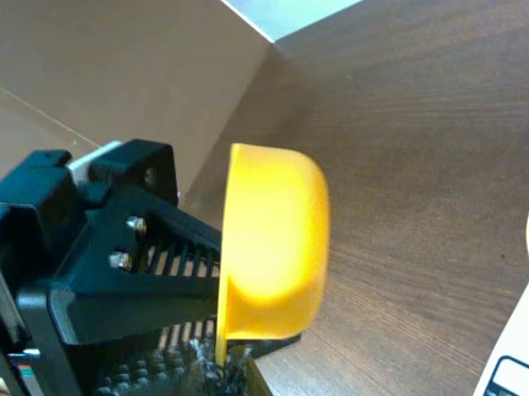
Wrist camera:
> What movement along the gripper's own three axes takes its tips to the scoop located at (274, 246)? Answer in a sentence.
Using the gripper's own axes, the move from the fingertips to the scoop located at (274, 246) is 1.1 centimetres right, 2.5 centimetres up and 1.2 centimetres forward.
